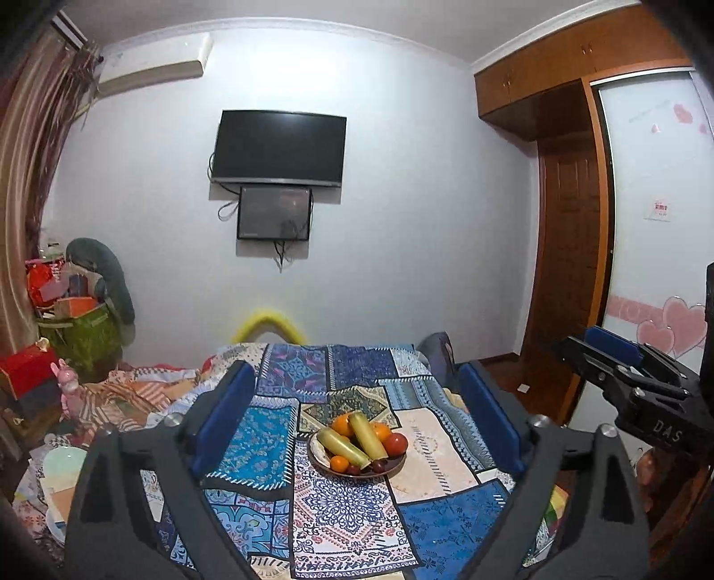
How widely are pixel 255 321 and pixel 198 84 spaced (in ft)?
5.05

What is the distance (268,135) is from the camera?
1.28 metres

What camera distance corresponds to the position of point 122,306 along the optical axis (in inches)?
44.74

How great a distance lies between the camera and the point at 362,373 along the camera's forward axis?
2.605 ft

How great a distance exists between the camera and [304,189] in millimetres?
1388

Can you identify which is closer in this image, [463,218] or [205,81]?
[205,81]

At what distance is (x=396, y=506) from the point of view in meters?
0.34

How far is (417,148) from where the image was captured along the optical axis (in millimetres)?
1608

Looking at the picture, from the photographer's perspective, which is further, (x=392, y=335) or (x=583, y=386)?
(x=392, y=335)

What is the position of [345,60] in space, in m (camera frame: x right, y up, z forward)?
(-0.086, 1.491, 1.349)

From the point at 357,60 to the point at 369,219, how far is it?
44.80 inches

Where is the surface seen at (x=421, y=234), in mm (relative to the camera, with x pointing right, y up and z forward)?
(404, 342, 1720)

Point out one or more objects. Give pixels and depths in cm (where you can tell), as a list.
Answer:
- brown plate (395, 470): 43.2 cm
- wall TV (279, 150): 131.3 cm
- patchwork bedspread (348, 527)
- wooden door (567, 290): 168.9 cm
- red tomato (396, 444): 45.5 cm

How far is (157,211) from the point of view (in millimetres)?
1218

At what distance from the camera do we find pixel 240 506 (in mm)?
296

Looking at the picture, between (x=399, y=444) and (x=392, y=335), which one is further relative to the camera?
(x=392, y=335)

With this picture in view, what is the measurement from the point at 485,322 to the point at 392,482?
6.259ft

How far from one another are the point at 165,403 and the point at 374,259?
1.34 metres
